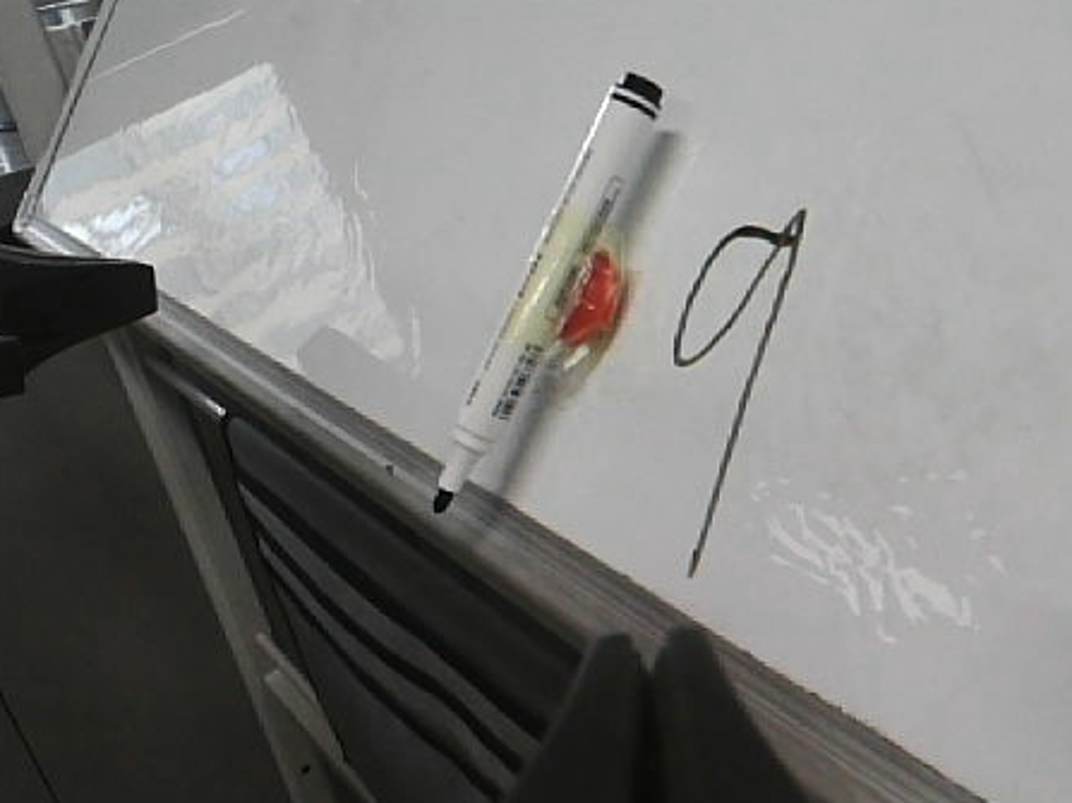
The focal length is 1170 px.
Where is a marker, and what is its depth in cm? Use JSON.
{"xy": [617, 147], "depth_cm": 33.5}
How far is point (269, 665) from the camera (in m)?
0.920
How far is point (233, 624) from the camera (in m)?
0.911
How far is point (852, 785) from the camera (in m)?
0.248
